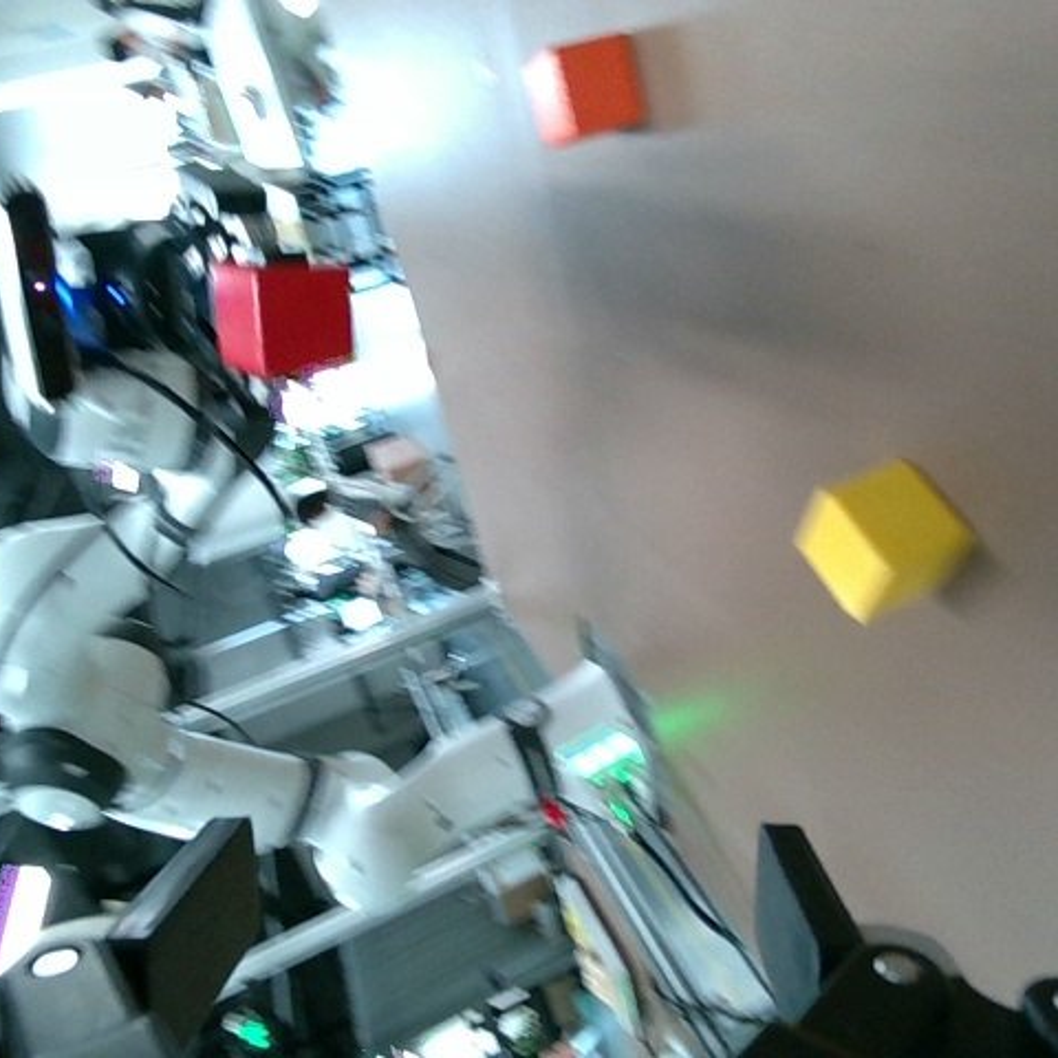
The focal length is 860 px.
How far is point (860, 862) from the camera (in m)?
0.593
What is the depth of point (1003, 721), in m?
0.400
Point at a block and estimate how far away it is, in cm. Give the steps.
Pixel: (882, 538)
Edges: (822, 581), (938, 494)
Size in the image = √((938 - 822)² + (581 - 494)²) = 145 px
Actual size ≈ 6.5 cm
Distance from the camera = focal length × actual size / size in the image = 860 × 6.5 / 145 = 38.6 cm
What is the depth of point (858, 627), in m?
0.488
